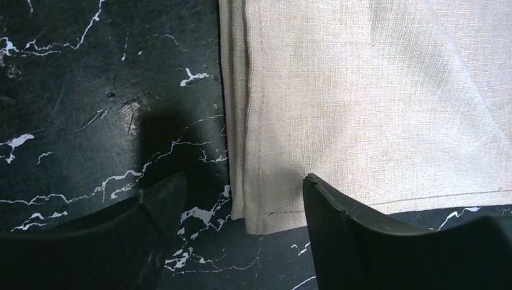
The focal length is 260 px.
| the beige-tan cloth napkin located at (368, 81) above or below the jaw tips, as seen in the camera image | above |
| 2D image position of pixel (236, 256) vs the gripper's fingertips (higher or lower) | lower |
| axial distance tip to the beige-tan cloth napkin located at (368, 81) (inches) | 2.0 |
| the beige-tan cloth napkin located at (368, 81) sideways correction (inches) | right: 3.0 |
